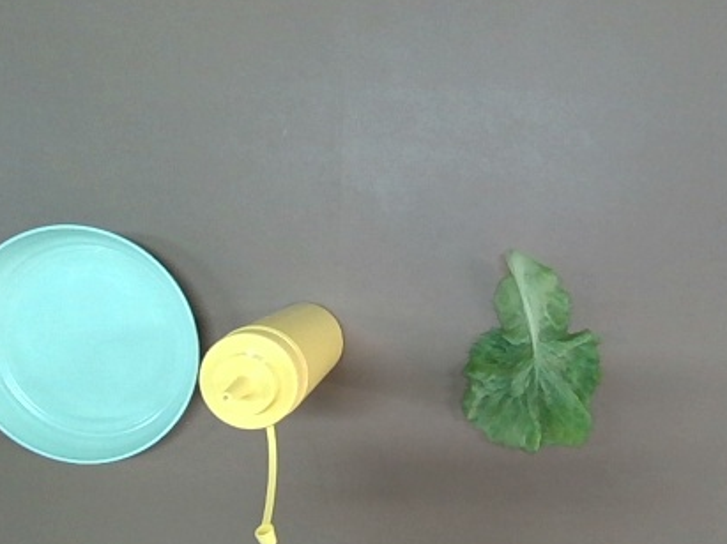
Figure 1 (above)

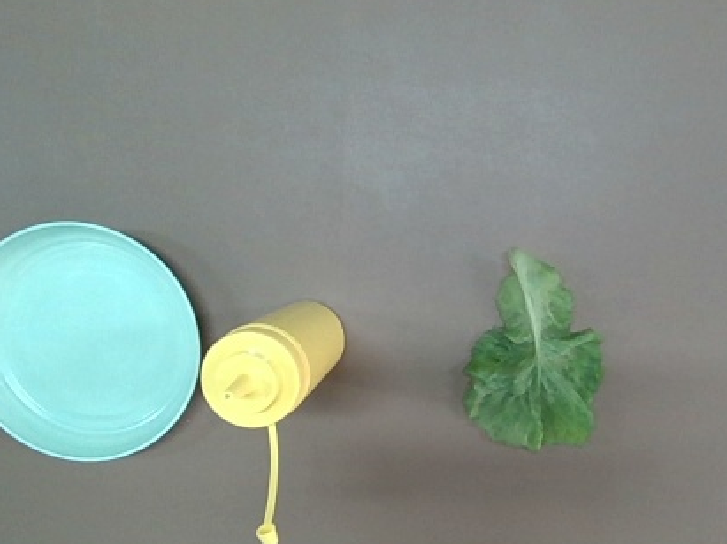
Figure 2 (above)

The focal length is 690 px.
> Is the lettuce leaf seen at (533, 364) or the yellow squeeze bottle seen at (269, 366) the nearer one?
the yellow squeeze bottle
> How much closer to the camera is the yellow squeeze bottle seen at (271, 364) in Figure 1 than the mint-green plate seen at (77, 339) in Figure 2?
15.4 centimeters
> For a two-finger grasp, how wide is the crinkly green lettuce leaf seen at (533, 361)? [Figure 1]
11.0 centimeters
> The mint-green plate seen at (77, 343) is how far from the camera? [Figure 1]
57.2 centimeters
